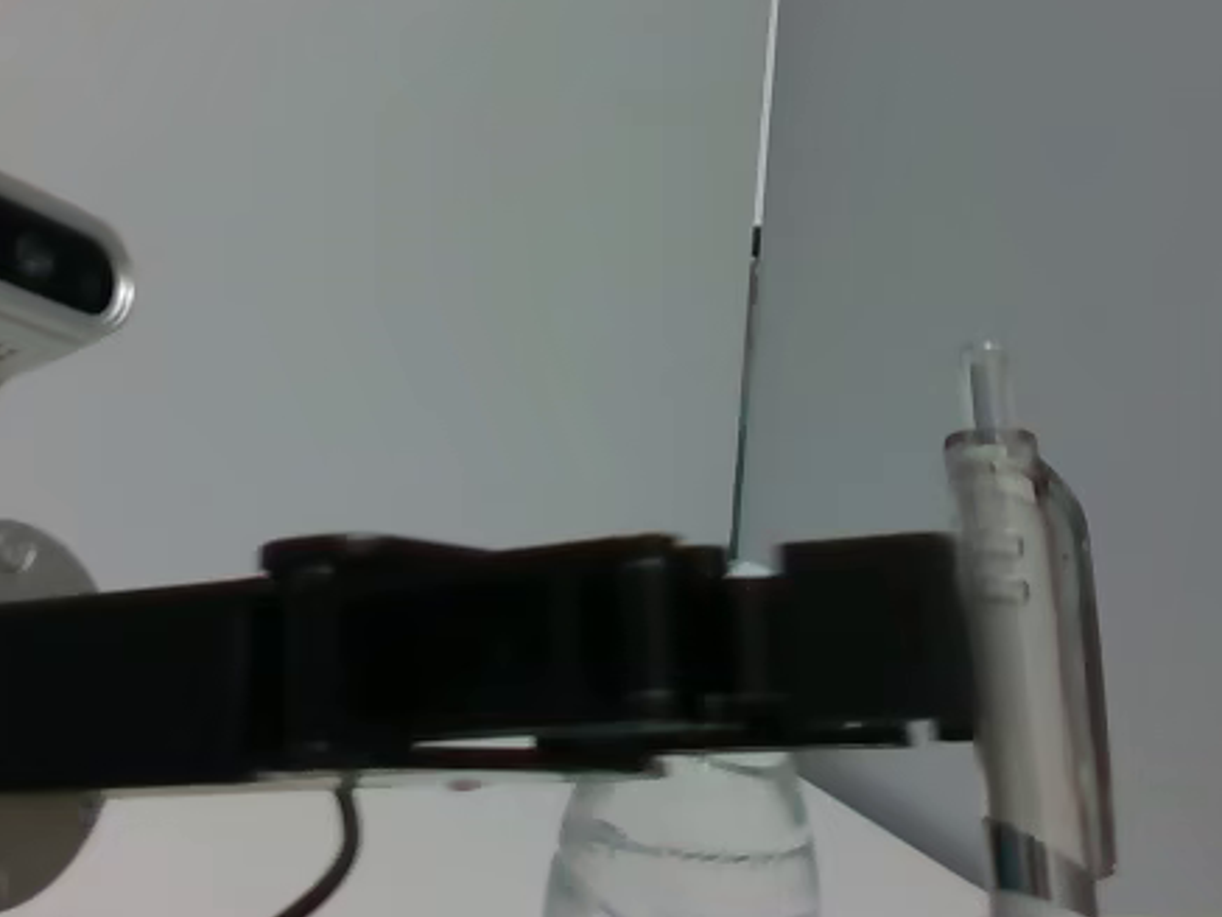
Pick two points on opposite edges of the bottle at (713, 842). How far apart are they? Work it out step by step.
True size ≈ 5.4 cm
Endpoints: (560, 842), (812, 842)
Size in the image = 812 - 560 = 252 px
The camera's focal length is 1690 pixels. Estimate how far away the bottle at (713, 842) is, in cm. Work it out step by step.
Distance from the camera = focal length × true size / size in the image = 1690 × 5.4 / 252 = 36.2 cm
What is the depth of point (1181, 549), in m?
0.581
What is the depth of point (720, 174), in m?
0.830
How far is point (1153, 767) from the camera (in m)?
0.591
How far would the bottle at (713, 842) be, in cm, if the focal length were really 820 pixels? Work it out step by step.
Distance from the camera = focal length × true size / size in the image = 820 × 5.4 / 252 = 17.6 cm
